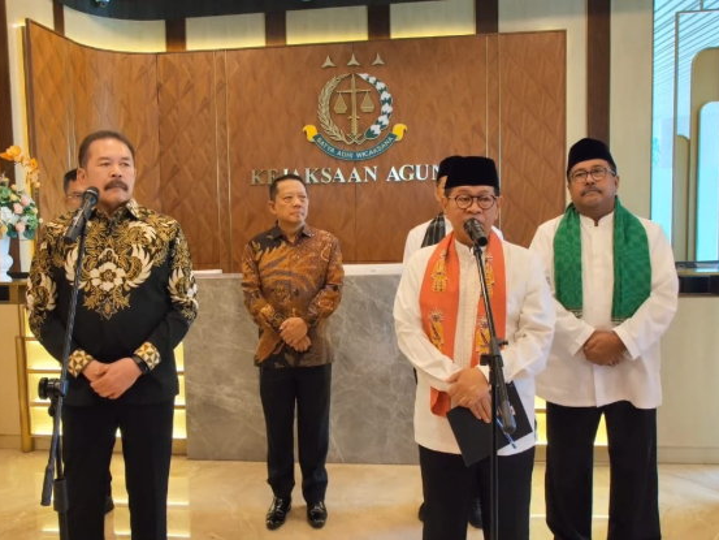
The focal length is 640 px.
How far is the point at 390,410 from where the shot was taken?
364cm

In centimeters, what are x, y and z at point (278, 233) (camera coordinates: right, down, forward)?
(-39, -17, 302)

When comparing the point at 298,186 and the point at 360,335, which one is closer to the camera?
the point at 298,186

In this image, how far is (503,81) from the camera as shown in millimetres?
5912

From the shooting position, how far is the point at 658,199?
5.78m

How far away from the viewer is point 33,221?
4036 mm

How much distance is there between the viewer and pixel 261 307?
2.91 metres

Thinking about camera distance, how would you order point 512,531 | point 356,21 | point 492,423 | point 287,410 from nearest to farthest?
point 492,423, point 512,531, point 287,410, point 356,21

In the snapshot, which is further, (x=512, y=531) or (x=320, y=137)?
(x=320, y=137)

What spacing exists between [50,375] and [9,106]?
213cm

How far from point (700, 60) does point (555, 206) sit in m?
1.61

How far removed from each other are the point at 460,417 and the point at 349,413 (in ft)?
6.19

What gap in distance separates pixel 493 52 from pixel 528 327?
14.7 feet

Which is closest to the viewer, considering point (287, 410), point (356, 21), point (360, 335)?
point (287, 410)

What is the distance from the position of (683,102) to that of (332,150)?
3.04m

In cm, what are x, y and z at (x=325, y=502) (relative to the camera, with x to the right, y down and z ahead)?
(-17, 115, 315)

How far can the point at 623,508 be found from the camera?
2417mm

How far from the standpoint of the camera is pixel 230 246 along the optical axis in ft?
20.4

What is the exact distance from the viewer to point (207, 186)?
6163 mm

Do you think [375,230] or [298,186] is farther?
[375,230]

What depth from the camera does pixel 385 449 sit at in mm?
3657

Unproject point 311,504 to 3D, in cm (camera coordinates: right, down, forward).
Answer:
(-23, 109, 294)

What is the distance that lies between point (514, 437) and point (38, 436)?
128 inches
